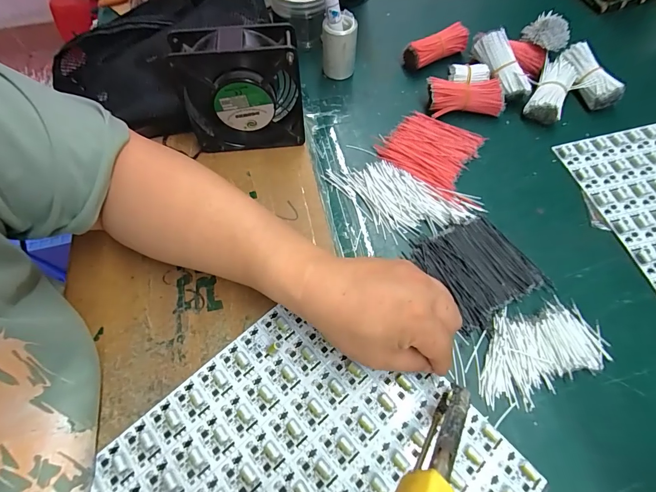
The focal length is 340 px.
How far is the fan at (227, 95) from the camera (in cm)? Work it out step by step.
Endpoints: (172, 78), (300, 78)
True size ≈ 13.6 cm
Size in pixels = 300 - 172 = 128 px
Depth = focal length · true size / size in pixels = 340 · 13.6 / 128 = 36.1 cm
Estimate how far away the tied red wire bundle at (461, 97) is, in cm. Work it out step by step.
Endpoints: (429, 97), (503, 96)
True size ≈ 9.2 cm
Size in pixels = √((503 - 429)² + (97 - 96)²) = 74 px
Depth = focal length · true size / size in pixels = 340 · 9.2 / 74 = 42.3 cm
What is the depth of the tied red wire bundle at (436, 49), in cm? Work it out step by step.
Endpoints: (403, 61), (468, 33)
True size ≈ 9.8 cm
Size in pixels = √((468 - 403)² + (61 - 33)²) = 71 px
Depth = focal length · true size / size in pixels = 340 · 9.8 / 71 = 46.9 cm
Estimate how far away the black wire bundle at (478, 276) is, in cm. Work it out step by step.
Endpoints: (418, 238), (485, 329)
True size ≈ 11.0 cm
Size in pixels = √((485 - 418)² + (329 - 238)²) = 113 px
Depth = focal length · true size / size in pixels = 340 · 11.0 / 113 = 33.1 cm
